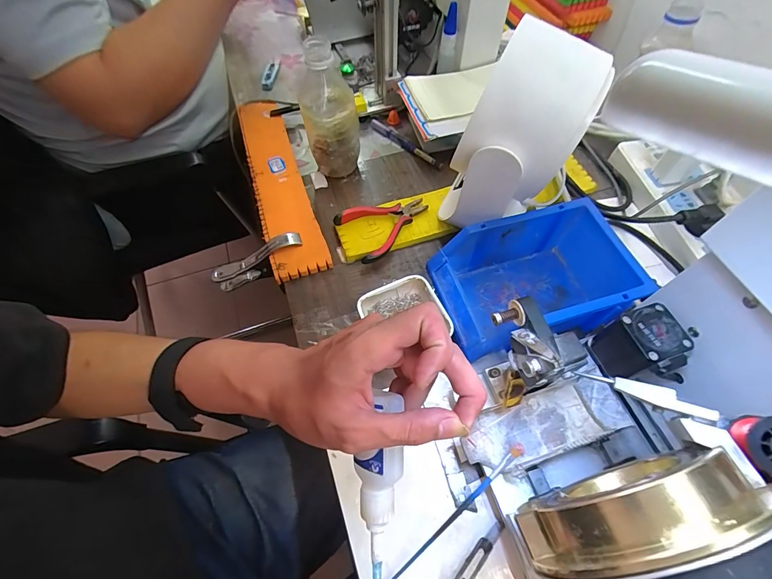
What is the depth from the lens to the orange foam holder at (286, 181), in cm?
51.8
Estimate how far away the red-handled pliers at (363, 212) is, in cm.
45.7
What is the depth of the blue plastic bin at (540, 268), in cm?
38.2
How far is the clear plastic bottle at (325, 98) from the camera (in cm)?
47.2
